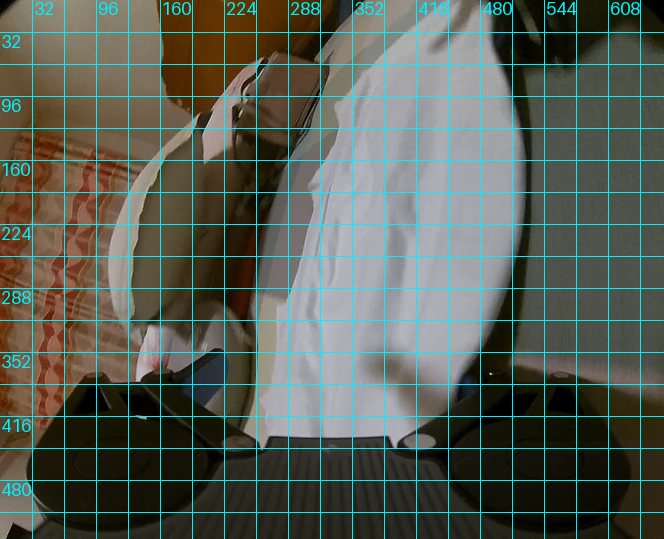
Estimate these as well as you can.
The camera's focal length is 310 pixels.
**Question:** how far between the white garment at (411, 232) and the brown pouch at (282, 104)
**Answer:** 51.1 centimetres

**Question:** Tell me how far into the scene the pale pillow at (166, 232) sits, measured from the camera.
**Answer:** 49.4 centimetres

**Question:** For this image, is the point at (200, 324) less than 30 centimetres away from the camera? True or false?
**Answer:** False

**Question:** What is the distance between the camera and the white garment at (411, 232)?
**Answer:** 18.1 centimetres

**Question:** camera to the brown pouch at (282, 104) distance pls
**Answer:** 54.9 centimetres

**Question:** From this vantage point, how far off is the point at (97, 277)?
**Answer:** 183.0 centimetres

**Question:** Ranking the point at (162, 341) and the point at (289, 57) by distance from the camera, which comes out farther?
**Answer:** The point at (162, 341)

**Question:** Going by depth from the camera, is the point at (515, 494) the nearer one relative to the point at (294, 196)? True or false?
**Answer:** True

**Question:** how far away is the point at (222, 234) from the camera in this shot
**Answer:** 64.7 centimetres

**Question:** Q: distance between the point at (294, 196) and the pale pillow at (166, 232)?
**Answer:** 24.3 centimetres

